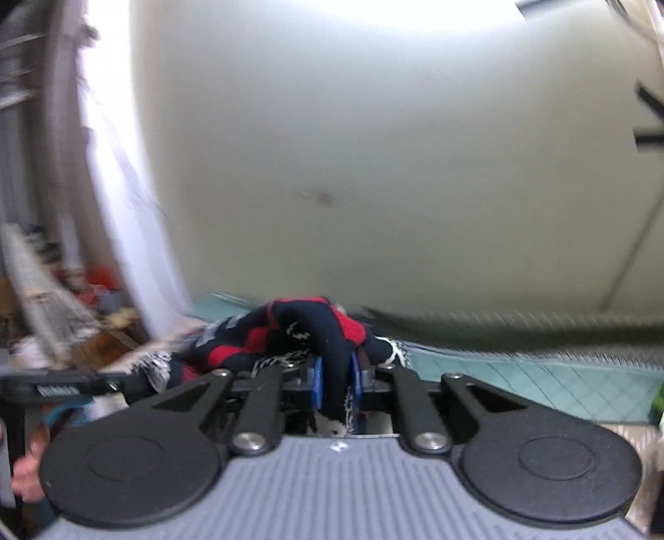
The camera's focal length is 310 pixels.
Measured in 3D, the distance from the point at [571, 326] to the point at [102, 123] is 1.06 meters.
Measured in 3D, the distance from the point at [459, 176] to the point at [111, 295] is 0.89 meters.
Measured in 3D, the distance from the point at [437, 370] to the point at [591, 375] is 0.17 meters.
